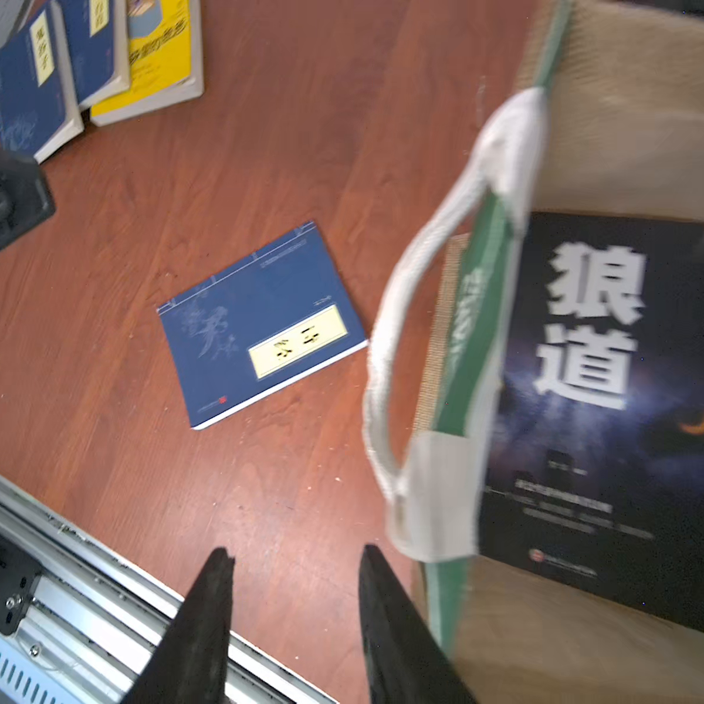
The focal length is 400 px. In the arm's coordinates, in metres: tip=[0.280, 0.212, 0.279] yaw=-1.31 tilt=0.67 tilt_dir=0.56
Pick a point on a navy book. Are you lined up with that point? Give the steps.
Navy book: at (616, 426)
Going straight down, the gripper lands at: (373, 463)
Gap right in the picture ≈ 0.147 m
Gap up in the picture ≈ 0.033 m
Picture right, in the arm's axes = (cos(yaw), sin(yaw)) = (cos(-1.31), sin(-1.31)) = (0.258, -0.966)
Picture up, in the arm's axes = (-sin(yaw), cos(yaw)) = (0.966, 0.258)
Move = gap right · picture right + gap up · picture up = 0.147 · (0.258, -0.966) + 0.033 · (0.966, 0.258) = (0.070, -0.133) m
Goal = tip + move = (0.280, 0.212) + (0.070, -0.133) = (0.350, 0.079) m
Distance to move = √(0.070² + (-0.133)²) = 0.150 m
Lined up (within 0.02 m)? 0.150 ≥ 0.02, so no
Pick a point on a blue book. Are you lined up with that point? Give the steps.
Blue book: at (267, 321)
Going straight down, the gripper lands at: (373, 463)
Gap right in the picture ≈ -0.101 m
Gap up in the picture ≈ 0.124 m
Picture right, in the arm's axes = (cos(yaw), sin(yaw)) = (cos(-1.31), sin(-1.31)) = (0.258, -0.966)
Picture up, in the arm's axes = (-sin(yaw), cos(yaw)) = (0.966, 0.258)
Move = gap right · picture right + gap up · picture up = -0.101 · (0.258, -0.966) + 0.124 · (0.966, 0.258) = (0.094, 0.130) m
Goal = tip + move = (0.280, 0.212) + (0.094, 0.130) = (0.374, 0.342) m
Distance to move = √(0.094² + 0.130²) = 0.160 m
Lined up (within 0.02 m)? 0.160 ≥ 0.02, so no
